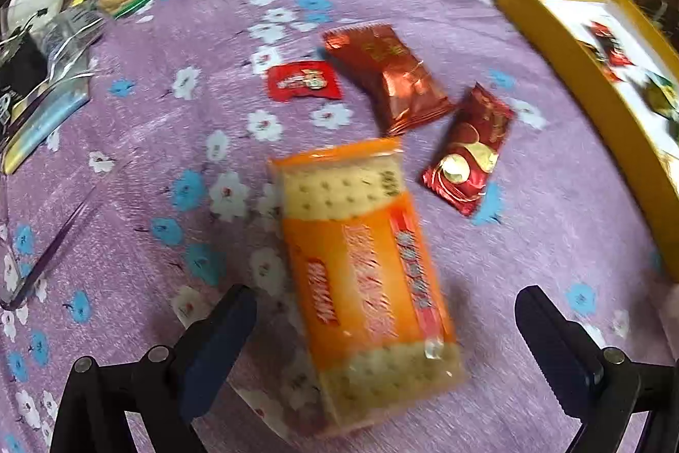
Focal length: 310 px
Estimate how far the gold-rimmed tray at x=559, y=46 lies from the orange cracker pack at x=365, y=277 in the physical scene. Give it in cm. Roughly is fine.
It comes to 23 cm.
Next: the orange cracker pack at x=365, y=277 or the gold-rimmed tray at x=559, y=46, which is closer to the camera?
The orange cracker pack, it seems.
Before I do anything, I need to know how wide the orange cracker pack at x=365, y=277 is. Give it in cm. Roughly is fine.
6 cm, roughly.
